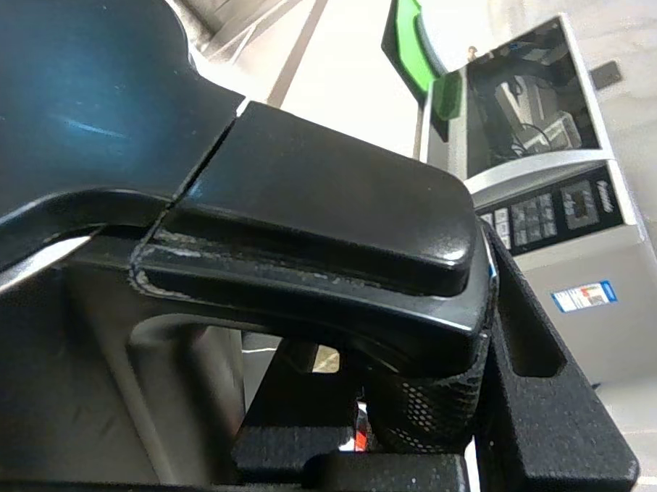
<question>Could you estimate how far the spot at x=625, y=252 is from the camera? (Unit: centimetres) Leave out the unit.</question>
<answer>46.6</answer>
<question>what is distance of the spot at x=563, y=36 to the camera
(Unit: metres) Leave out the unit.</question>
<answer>0.710</answer>
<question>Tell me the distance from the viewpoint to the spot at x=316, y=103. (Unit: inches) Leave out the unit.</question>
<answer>25.0</answer>
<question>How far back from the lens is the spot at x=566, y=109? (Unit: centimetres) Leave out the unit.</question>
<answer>60.0</answer>
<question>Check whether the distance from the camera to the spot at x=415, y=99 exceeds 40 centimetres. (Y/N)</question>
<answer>Y</answer>
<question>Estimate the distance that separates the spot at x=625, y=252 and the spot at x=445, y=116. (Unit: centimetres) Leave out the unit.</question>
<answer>43.7</answer>
